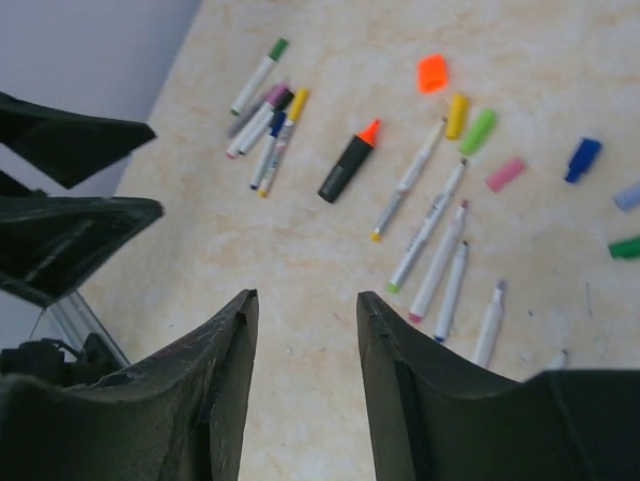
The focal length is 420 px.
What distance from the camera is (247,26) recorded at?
63.7 cm

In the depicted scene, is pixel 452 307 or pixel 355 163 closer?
pixel 452 307

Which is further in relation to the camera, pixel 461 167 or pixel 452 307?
pixel 461 167

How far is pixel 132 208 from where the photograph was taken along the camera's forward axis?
229mm

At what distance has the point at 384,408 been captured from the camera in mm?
91

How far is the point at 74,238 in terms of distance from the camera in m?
0.227

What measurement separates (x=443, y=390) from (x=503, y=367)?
0.941ft

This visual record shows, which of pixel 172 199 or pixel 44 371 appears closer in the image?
pixel 44 371

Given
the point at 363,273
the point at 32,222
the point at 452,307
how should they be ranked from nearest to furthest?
the point at 32,222 < the point at 452,307 < the point at 363,273

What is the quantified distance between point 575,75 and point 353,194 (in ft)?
0.711

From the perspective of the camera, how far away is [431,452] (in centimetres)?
5.8

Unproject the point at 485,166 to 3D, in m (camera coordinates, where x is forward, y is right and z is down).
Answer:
(0.360, 0.143, -0.064)

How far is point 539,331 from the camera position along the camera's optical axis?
304mm

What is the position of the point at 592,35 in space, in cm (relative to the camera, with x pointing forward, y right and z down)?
(33.3, 22.0, -16.5)

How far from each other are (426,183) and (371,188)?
0.059m

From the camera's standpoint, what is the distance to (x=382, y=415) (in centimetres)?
9.5

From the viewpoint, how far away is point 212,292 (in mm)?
529

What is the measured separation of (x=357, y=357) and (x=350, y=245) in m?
0.108

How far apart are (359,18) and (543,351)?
41.4 centimetres

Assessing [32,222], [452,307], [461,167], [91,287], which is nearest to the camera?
[32,222]

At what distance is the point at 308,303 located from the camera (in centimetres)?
43.6

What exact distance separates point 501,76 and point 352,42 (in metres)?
0.195

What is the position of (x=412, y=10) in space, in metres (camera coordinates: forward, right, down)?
(0.452, 0.101, -0.251)
